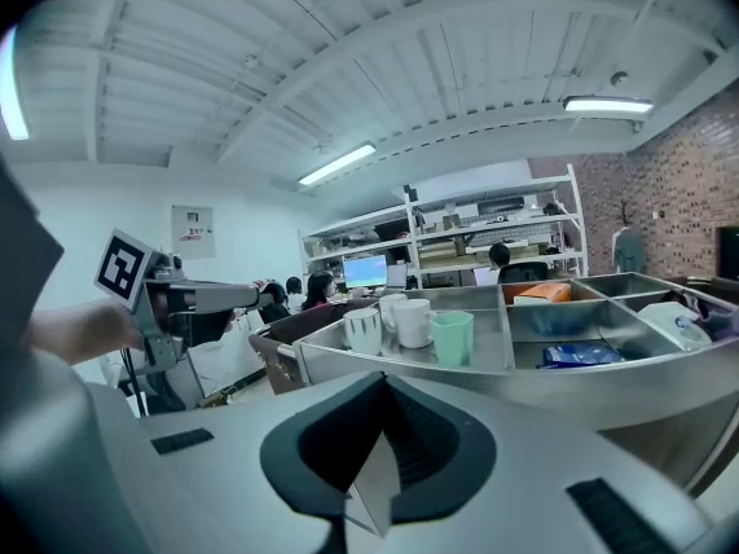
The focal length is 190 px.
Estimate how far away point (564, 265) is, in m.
2.10
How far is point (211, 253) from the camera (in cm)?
175.4
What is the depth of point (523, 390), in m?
0.15
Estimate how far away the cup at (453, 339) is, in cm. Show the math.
Real span: about 6.2 cm
Edge pixels: (432, 339), (473, 339)
Apparent span = 473 - 432 = 41 px
Distance = focal length * real span / apparent span = 190 * 6.2 / 41 = 28.7 cm
